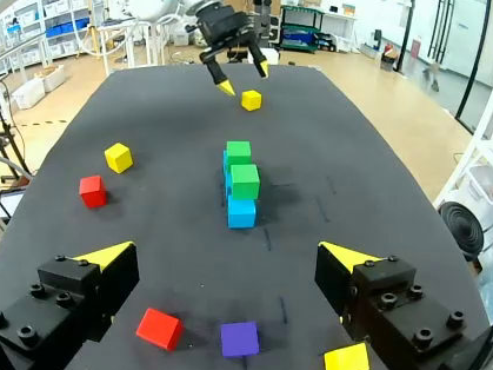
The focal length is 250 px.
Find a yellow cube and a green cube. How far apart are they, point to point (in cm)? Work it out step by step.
Yellow cube: at (117, 154), depth ≈ 34.6 cm
Green cube: at (245, 178), depth ≈ 27.6 cm
Gap across the image ≈ 19.2 cm
Depth gap = 34.6 − 27.6 = 7.0 cm
Total distance = √(gap across the image² + depth gap²) = √(19.2² + 7.0²) = 20.4 cm
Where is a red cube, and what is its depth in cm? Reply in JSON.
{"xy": [91, 185], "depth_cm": 29.5}
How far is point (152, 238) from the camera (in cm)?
27.4
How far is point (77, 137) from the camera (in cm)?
42.8
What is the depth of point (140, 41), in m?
3.422
